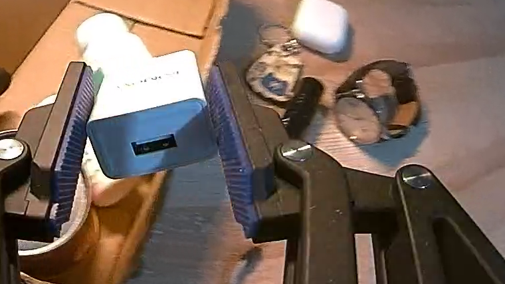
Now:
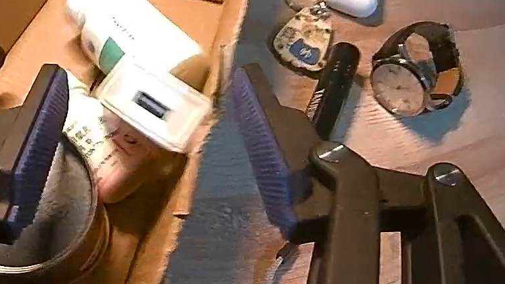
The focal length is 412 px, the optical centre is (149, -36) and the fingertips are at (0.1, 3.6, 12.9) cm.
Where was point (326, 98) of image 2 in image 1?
[291, 125]
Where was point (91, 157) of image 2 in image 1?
[87, 165]
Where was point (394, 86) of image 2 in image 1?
[353, 117]
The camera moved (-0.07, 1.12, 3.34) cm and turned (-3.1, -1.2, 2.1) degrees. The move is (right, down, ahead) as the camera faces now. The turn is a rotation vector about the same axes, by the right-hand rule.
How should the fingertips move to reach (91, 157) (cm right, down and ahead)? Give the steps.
Match in image 1: (87, 165)
Lens distortion: too large to triangulate
Estimated depth ≈ 15.2 cm
Right of the camera ≈ -2.4 cm
Down from the camera ≈ 7.8 cm
From the fingertips = (right, down, depth) − fingertips = (-2.4, 7.8, 15.2) − (0.1, 3.6, 12.9) = (-2.5, 4.2, 2.3) cm
If I closed now, would that point be between the fingertips? no
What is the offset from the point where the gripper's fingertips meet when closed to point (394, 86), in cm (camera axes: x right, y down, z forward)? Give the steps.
Match in image 1: (353, 117)
Lens distortion: too large to triangulate
Estimated depth ≈ 20.1 cm
Right of the camera ≈ 14.2 cm
Down from the camera ≈ 7.1 cm
From the fingertips = (right, down, depth) − fingertips = (14.2, 7.1, 20.1) − (0.1, 3.6, 12.9) = (14.1, 3.5, 7.2) cm
If I closed now, would that point be between the fingertips? no
